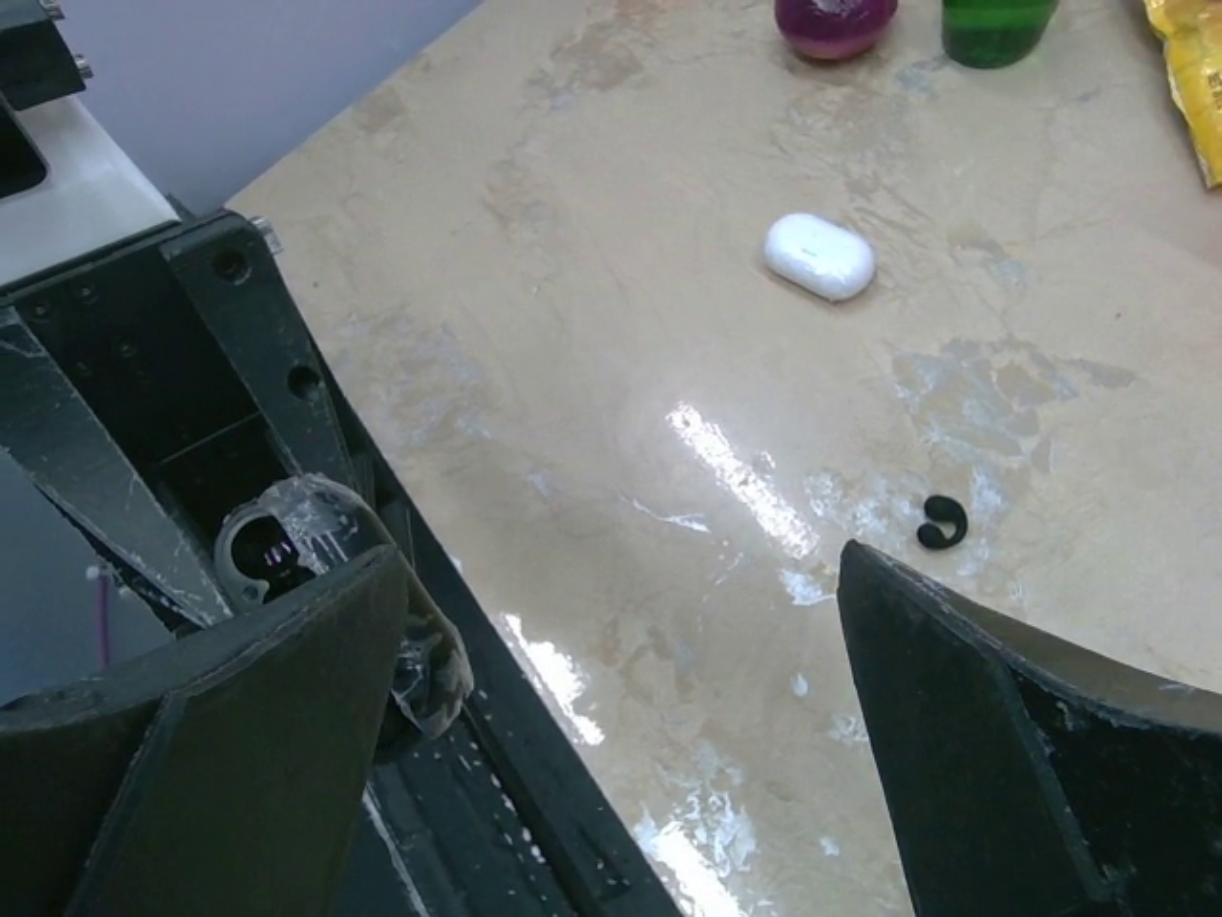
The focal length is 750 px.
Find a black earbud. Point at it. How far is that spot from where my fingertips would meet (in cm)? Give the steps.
Where the fingertips would meet: pixel (619, 560), depth: about 14.9 cm
Black earbud: pixel (944, 511), depth: about 36.7 cm
Forward = object depth - fingertip depth = 36.7 - 14.9 = 21.8 cm
Right of the fingertips: about 15.7 cm
Down from the fingertips: about 0.2 cm
Straight-line distance = sqrt(forward^2 + right^2 + down^2) = sqrt(21.8^2 + 15.7^2 + 0.2^2) = 26.9 cm
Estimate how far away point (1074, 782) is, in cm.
7.0
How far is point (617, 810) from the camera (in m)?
0.360
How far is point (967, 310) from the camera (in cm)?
41.0
